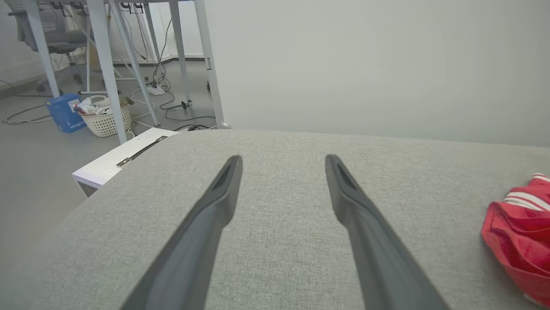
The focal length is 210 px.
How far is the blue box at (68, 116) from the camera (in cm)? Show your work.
Real span ≈ 20.7 cm
Opposite edges: (61, 96), (73, 131)
Apparent span = √((73 − 61)² + (131 − 96)²) = 37 px
Depth = focal length × real span ÷ apparent span = 210 × 20.7 ÷ 37 = 117.5 cm
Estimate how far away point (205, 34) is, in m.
0.58
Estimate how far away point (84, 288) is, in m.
0.18
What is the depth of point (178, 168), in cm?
32.6
